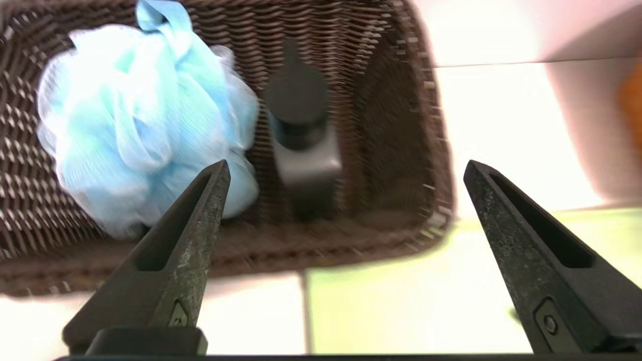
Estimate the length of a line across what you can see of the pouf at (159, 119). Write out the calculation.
Real span: about 12.6 cm
Edge pixels: (53, 170), (243, 81)
Span in pixels = sqrt((243 - 53)^2 + (170 - 81)^2) = 210 px
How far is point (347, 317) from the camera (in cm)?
25.9
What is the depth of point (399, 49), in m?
0.23
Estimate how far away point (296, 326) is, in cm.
25.9
